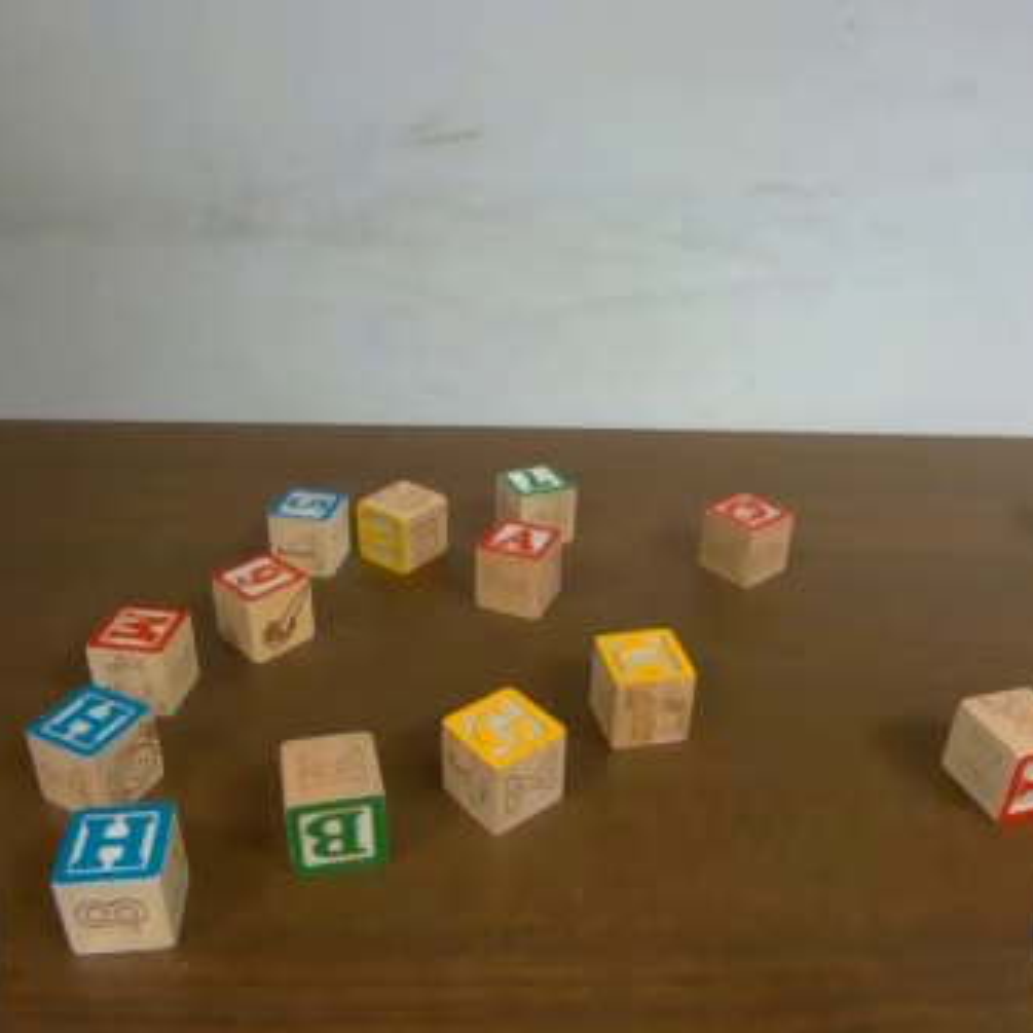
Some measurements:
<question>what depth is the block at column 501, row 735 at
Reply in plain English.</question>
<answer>Seen from the camera, the block at column 501, row 735 lies at a depth of 328 mm.</answer>
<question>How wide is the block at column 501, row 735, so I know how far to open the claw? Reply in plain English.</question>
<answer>To grasp the block at column 501, row 735, the gripper must open about 44 mm.</answer>
